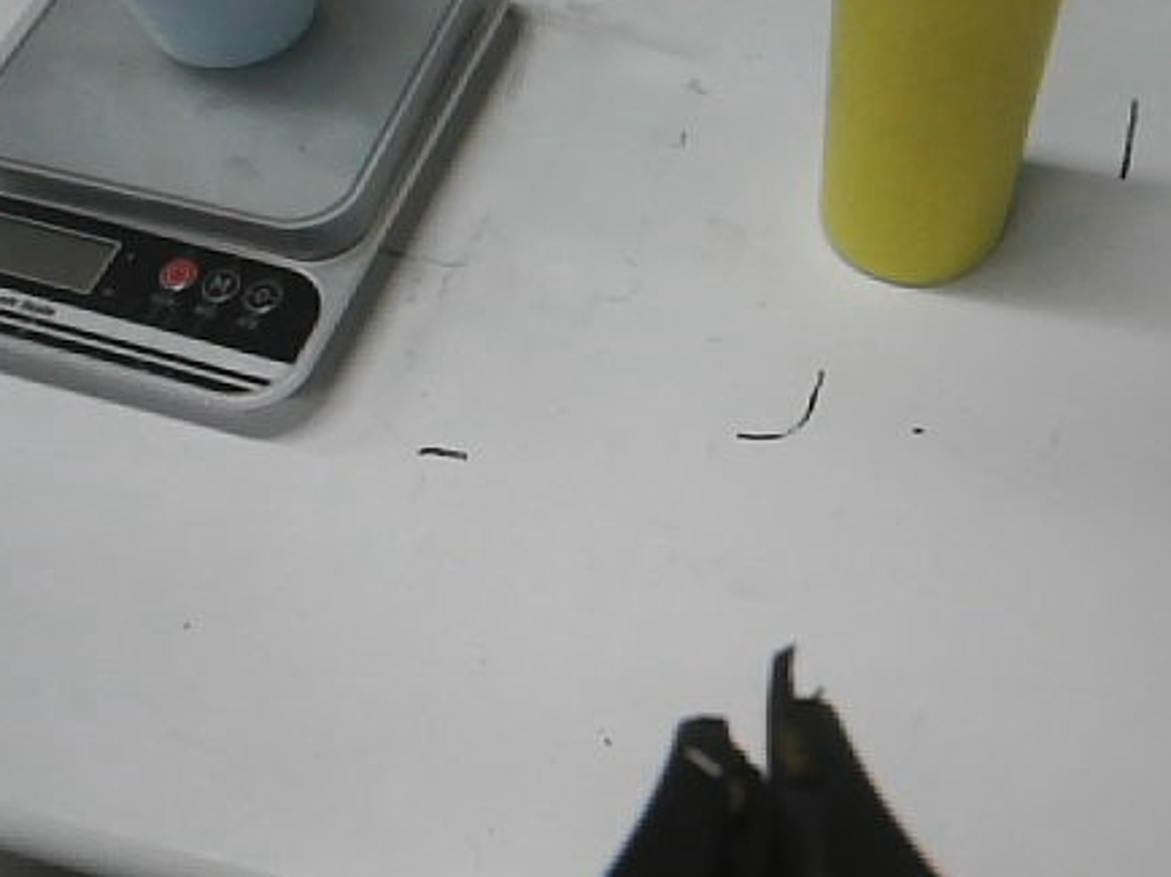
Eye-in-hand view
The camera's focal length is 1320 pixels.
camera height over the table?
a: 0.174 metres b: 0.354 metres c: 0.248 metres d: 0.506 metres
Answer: b: 0.354 metres
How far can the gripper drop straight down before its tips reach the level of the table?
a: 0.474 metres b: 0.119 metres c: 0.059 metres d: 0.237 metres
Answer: d: 0.237 metres
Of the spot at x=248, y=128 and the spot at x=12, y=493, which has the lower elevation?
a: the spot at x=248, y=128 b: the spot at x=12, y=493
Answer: b: the spot at x=12, y=493
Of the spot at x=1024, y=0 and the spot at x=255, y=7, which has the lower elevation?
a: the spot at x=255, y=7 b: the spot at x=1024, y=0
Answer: a: the spot at x=255, y=7
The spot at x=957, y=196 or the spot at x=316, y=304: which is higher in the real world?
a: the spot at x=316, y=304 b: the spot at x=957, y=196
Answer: b: the spot at x=957, y=196
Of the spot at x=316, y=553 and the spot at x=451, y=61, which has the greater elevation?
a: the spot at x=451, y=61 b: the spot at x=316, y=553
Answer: a: the spot at x=451, y=61
